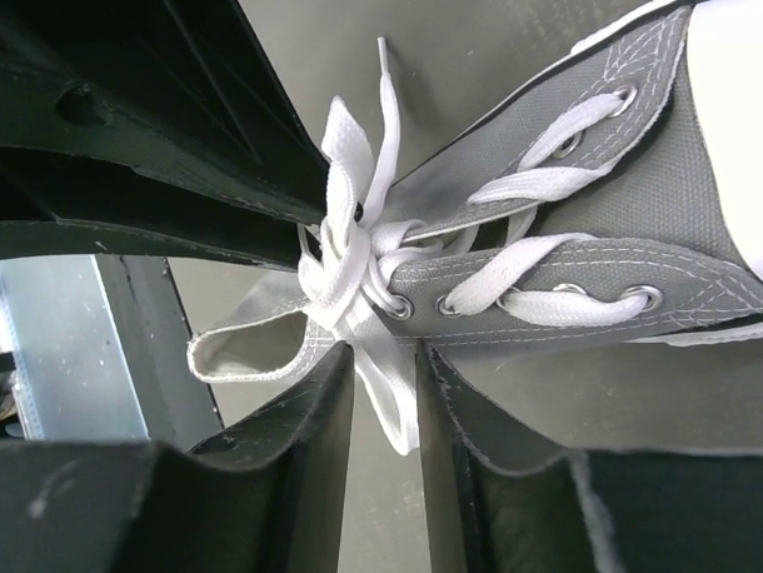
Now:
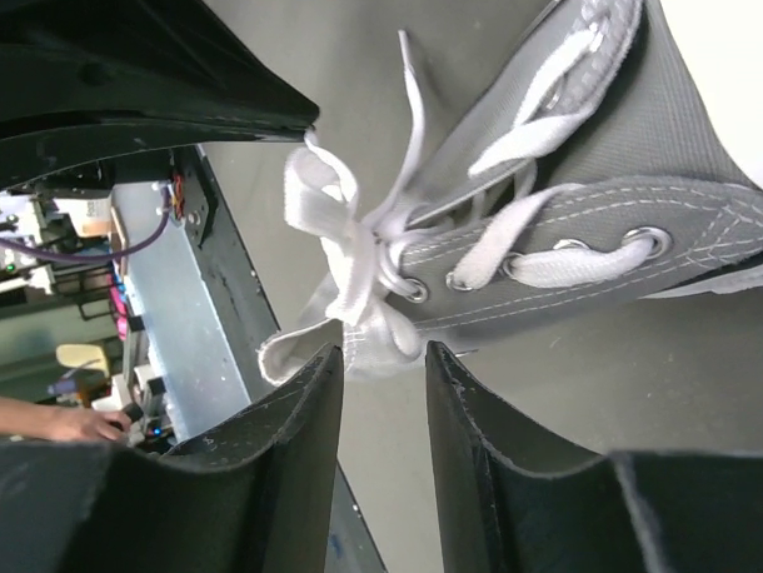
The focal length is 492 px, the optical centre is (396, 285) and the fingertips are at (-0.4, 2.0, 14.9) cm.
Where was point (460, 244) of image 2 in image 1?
[460, 270]
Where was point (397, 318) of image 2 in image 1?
[377, 330]
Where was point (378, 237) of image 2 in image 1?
[371, 248]
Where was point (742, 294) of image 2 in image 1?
[691, 348]
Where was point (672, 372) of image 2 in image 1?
[609, 405]
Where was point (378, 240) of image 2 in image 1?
[370, 251]
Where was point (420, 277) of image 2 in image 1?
[409, 295]
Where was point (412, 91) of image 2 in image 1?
[386, 100]
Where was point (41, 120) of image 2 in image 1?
out of view
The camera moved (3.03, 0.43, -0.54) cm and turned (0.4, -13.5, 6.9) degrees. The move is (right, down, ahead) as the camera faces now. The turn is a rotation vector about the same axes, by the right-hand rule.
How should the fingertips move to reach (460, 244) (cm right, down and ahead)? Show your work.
Match in image 1: (460, 270)
Lens distortion: small
Without the rotation = (460, 270) rotated by (-0.4, 13.5, -6.9) degrees = (581, 257)
Parallax in x = 581 - 460 = 121 px
Pixels from centre = 581 - 396 = 185 px
Depth = (focal length * move right - pixels from centre * move ahead) / parallax = (492 * 3.03 - 185 * (-0.54)) / 121 = (1490.76 - (-99.9)) / 121 = 1590.66 / 121 = 13.1 cm
Right of the camera = (x - centre x) * depth / focal length = (460 - 396) * 13.1 / 492 = 1.7 cm
Down from the camera = (y - centre y) * depth / focal length = (244 - 285) * 13.1 / 492 = -1.1 cm
Offset = (right, down, depth) - fingertips = (1.7, -1.1, 13.1) - (-0.4, 2.0, 14.9) = (2.1, -3.1, -1.8) cm
Between the fingers? no
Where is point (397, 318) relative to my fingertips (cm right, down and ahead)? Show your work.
Match in image 1: (377, 330)
Lens distortion: small
Without the rotation = (377, 330) rotated by (-0.4, 13.5, -6.9) degrees = (500, 329)
Parallax in x = 500 - 397 = 103 px
Pixels from centre = 500 - 396 = 104 px
Depth = (focal length * move right - pixels from centre * move ahead) / parallax = (492 * 3.03 - 104 * (-0.54)) / 103 = (1490.76 - (-56.16)) / 103 = 1546.92 / 103 = 15.0 cm
Right of the camera = (x - centre x) * depth / focal length = (397 - 396) * 15.0 / 492 = 0.0 cm
Down from the camera = (y - centre y) * depth / focal length = (318 - 285) * 15.0 / 492 = 1.0 cm
Offset = (right, down, depth) - fingertips = (0.0, 1.0, 15.0) - (-0.4, 2.0, 14.9) = (0.4, -1.0, 0.1) cm
Between the fingers? maybe
